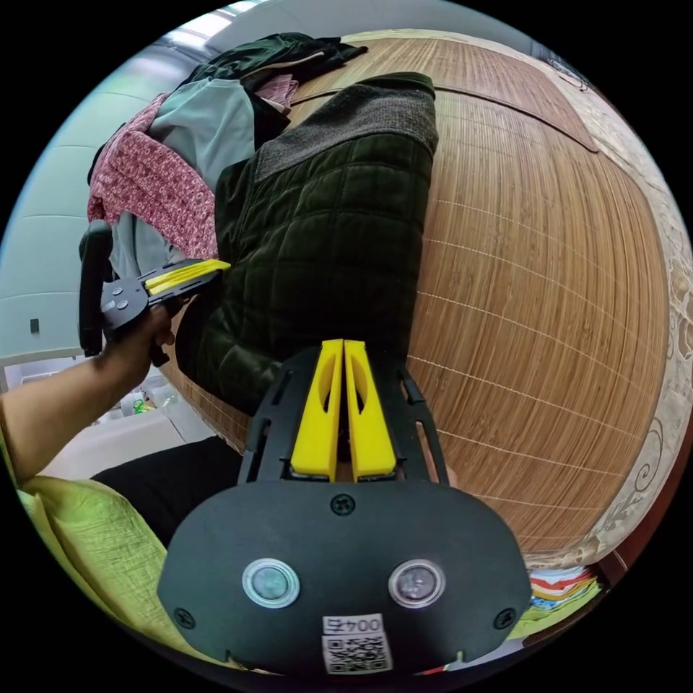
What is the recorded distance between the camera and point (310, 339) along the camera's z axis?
15.5 cm

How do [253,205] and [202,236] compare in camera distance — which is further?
[202,236]

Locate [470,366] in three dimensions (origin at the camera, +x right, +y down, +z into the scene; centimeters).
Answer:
(11.4, 1.5, 16.5)

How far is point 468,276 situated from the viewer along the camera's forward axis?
16.0 centimetres

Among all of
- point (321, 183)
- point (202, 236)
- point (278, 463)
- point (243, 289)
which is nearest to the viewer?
point (278, 463)

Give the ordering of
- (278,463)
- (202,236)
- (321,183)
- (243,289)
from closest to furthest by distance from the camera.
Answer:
1. (278,463)
2. (321,183)
3. (243,289)
4. (202,236)

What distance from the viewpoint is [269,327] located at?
6.46 inches

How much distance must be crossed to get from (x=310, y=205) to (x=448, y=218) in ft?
0.441

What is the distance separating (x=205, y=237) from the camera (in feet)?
0.829

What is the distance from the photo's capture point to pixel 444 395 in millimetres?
175

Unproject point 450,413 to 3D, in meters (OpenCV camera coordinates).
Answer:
(0.100, 0.061, 0.173)

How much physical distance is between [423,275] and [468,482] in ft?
0.732

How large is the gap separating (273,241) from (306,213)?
40mm

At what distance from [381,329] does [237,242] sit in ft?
0.639

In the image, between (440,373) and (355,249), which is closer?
(355,249)

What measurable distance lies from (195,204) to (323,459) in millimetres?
416

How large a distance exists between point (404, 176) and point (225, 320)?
0.211 metres

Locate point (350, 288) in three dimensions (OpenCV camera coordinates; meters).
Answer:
(0.002, -0.043, 0.136)

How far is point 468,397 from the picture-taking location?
0.546ft

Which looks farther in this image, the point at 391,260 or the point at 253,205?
the point at 253,205

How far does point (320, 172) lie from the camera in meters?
0.128

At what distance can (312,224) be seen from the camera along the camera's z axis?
13.1 cm

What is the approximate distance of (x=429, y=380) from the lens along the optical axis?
180 millimetres
